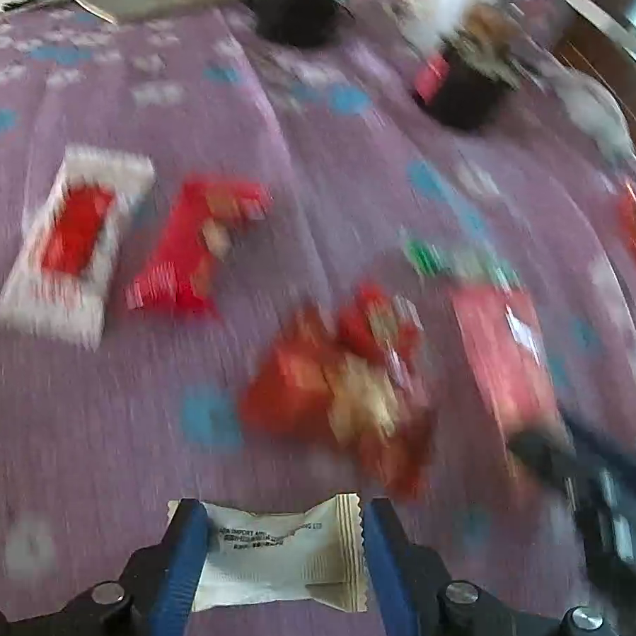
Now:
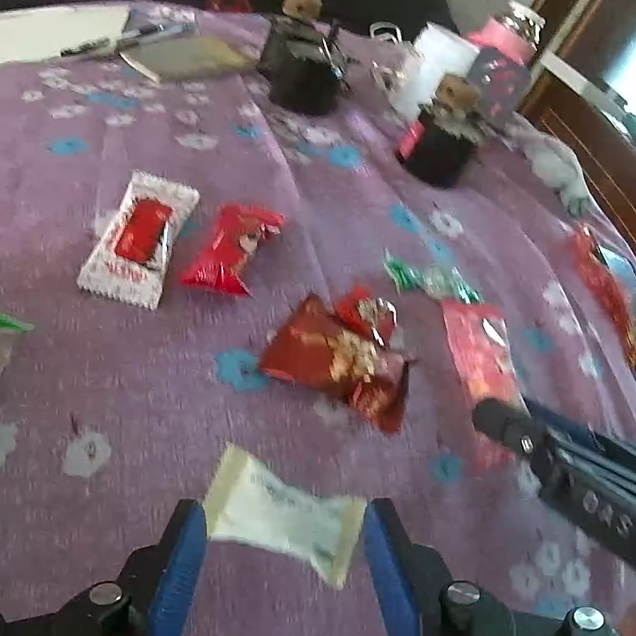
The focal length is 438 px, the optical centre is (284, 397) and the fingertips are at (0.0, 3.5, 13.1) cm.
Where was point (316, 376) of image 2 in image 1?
[311, 421]
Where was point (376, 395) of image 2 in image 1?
[390, 442]
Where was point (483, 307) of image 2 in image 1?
[521, 294]
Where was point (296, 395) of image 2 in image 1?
[285, 447]
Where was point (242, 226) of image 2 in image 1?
[209, 210]
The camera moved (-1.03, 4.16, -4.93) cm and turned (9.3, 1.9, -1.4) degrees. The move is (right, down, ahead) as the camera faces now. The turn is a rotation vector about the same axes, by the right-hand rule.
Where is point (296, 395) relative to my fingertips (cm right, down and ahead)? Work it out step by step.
Same point in image 1: (285, 447)
Lens distortion: small
Corrected for the turn = (285, 447) rotated by (-9.3, -1.9, 1.4) degrees = (268, 521)
Shift in y = 521 − 395 = 126 px
Pixels from centre = 521 − 397 = 124 px
Depth = (focal length × move down − pixels from centre × move ahead) / shift = (438 × 4.16 − 124 × (-4.93)) / 126 = (1822.08 − (-611.32)) / 126 = 2433.4 / 126 = 19.3 cm
Right of the camera = (x − centre x) × depth / focal length = (296 − 284) × 19.3 / 438 = 0.5 cm
Down from the camera = (y − centre y) × depth / focal length = (395 − 397) × 19.3 / 438 = -0.1 cm
From the fingertips = (right, down, depth) − fingertips = (0.5, -0.1, 19.3) − (0.0, 3.5, 13.1) = (0.5, -3.6, 6.2) cm
If I closed now, would that point be between the fingertips? no
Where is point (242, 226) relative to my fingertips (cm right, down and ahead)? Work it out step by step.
Same point in image 1: (209, 210)
Lens distortion: large, but it has little effect on this depth
Corrected for the turn = (209, 210) rotated by (-9.3, -1.9, 1.4) degrees = (202, 287)
Shift in y = 287 − 226 = 61 px
Pixels from centre = 287 − 397 = -110 px
Depth = (focal length × move down − pixels from centre × move ahead) / shift = (438 × 4.16 − (-110) × (-4.93)) / 61 = (1822.08 − 542.3) / 61 = 1279.78 / 61 = 21.0 cm
Right of the camera ≈ -2.1 cm
Down from the camera ≈ -8.7 cm
From the fingertips = (right, down, depth) − fingertips = (-2.1, -8.7, 21.0) − (0.0, 3.5, 13.1) = (-2.1, -12.2, 7.9) cm
If I closed now, would that point be between the fingertips? no
